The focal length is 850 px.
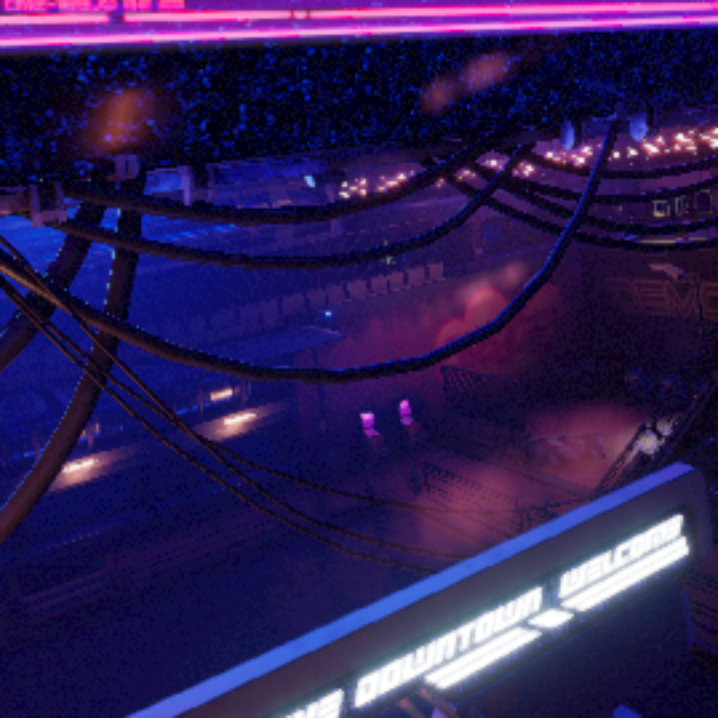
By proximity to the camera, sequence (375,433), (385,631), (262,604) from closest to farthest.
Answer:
(385,631), (262,604), (375,433)

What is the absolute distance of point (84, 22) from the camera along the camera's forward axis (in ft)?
19.1

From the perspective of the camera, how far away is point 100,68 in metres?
5.99

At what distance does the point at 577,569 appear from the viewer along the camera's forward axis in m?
7.53

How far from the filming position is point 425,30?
700cm

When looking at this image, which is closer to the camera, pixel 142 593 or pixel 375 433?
pixel 142 593

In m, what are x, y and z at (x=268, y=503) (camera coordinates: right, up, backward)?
(-2.81, -4.52, -31.18)

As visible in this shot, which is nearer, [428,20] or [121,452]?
[428,20]

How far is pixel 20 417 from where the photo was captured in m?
24.0

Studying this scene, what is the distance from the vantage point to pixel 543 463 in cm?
2926

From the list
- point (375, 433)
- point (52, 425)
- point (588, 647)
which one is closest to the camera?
point (588, 647)

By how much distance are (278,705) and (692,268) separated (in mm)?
28970

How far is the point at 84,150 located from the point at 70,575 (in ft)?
72.1

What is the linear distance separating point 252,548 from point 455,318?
11958 mm

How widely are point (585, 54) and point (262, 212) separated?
3.57 m

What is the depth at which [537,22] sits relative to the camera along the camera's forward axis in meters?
7.49

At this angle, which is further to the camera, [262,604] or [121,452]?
[121,452]

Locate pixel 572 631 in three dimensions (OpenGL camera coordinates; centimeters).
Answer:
(184, -221, -754)

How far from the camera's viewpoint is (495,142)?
8231 millimetres

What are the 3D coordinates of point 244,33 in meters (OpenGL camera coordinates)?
(-0.86, 2.50, -6.32)

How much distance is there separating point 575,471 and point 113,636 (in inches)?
552

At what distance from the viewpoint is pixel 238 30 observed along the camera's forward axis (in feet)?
20.6

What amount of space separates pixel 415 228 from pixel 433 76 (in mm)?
27380
